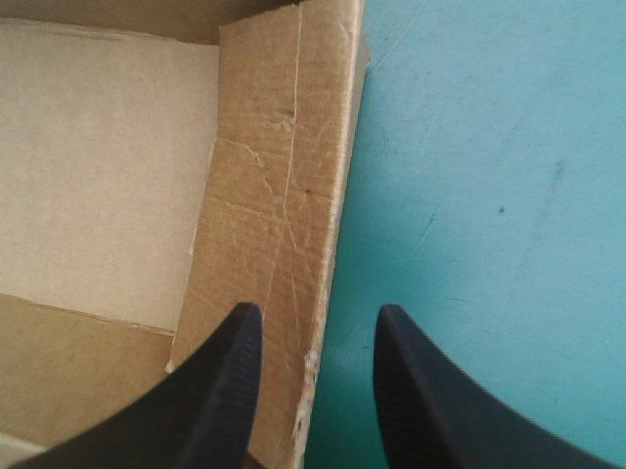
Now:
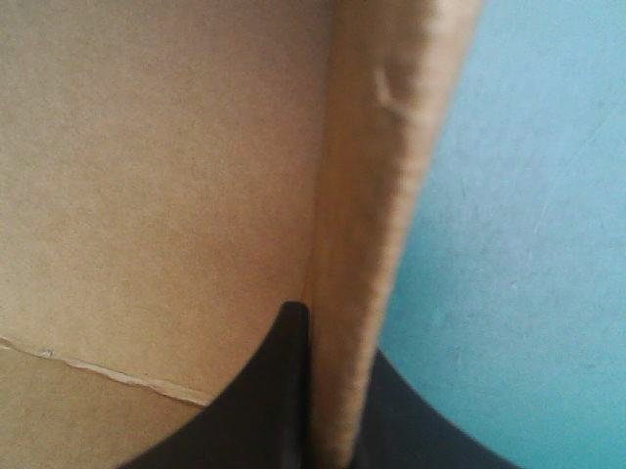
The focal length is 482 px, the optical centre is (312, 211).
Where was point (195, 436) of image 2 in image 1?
on the gripper
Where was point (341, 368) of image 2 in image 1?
on the gripper
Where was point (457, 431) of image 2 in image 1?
on the gripper
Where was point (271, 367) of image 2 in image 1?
on the gripper
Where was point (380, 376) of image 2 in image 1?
on the gripper
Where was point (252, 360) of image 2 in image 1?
on the gripper
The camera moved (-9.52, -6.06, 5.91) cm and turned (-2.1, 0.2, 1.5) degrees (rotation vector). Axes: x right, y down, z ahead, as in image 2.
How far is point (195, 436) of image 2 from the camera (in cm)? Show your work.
Match in image 1: it moves with the camera, so can't triangulate
Estimated depth ≈ 6.6 cm
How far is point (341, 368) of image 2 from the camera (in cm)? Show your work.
Match in image 1: it moves with the camera, so can't triangulate
Estimated depth ≈ 8.9 cm
